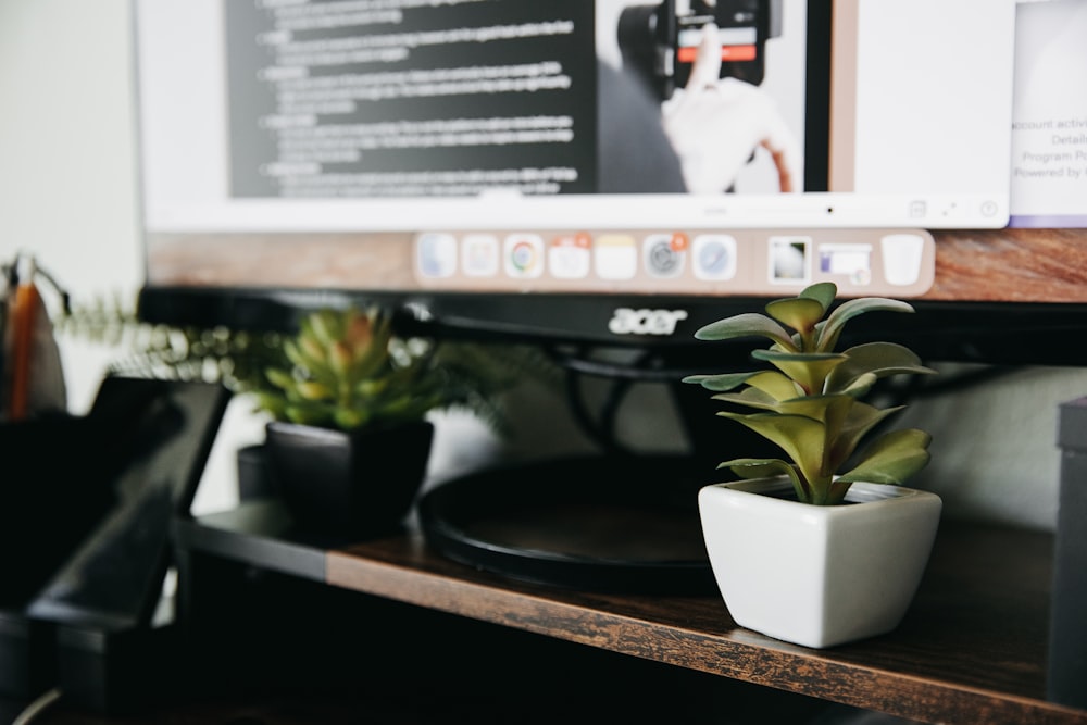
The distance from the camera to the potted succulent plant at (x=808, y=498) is 24 inches.
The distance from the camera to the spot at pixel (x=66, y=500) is 33 inches.
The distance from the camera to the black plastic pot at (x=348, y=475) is 29 inches.
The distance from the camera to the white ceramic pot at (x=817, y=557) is 22 inches.
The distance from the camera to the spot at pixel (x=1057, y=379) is 30 inches.
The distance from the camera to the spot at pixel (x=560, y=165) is 30 inches.
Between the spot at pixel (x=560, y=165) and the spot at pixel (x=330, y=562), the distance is 9 inches.
